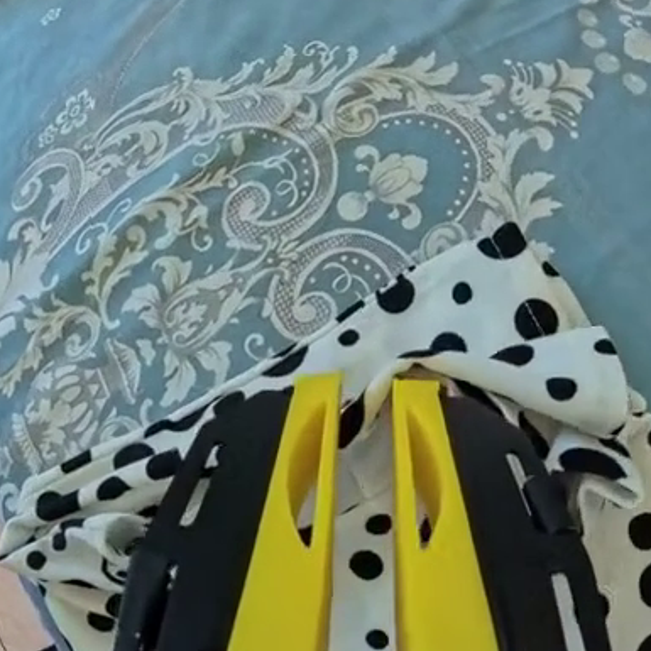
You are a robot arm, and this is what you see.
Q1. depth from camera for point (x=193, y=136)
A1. roughly 32 centimetres

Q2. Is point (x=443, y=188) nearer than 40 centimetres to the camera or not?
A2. yes

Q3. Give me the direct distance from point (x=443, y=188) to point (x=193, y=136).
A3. roughly 18 centimetres

